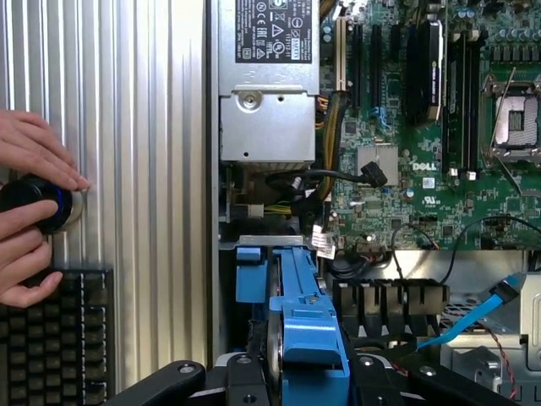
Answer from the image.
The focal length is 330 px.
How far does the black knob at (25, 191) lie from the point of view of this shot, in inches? Somewhere near 13.2 inches.
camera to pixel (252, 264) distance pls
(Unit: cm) Approximately 23.4 centimeters.
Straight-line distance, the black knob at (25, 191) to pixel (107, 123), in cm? ~11.4 centimeters
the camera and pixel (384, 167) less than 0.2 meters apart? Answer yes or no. no
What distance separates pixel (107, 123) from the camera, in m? Maybe 0.388 meters.
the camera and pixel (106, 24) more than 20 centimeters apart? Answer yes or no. yes
